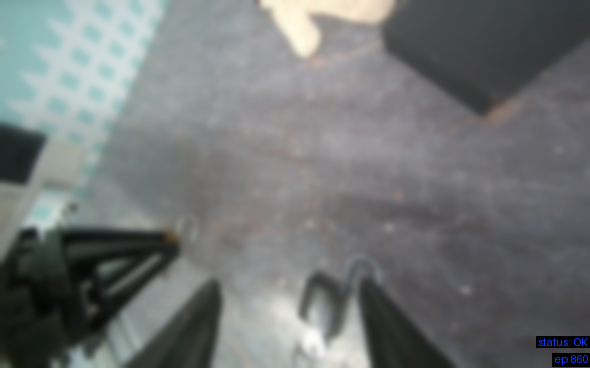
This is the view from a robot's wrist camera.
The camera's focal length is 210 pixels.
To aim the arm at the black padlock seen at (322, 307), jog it 25mm to the right and 63mm down.
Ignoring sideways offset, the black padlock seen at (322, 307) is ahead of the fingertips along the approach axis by 34mm.
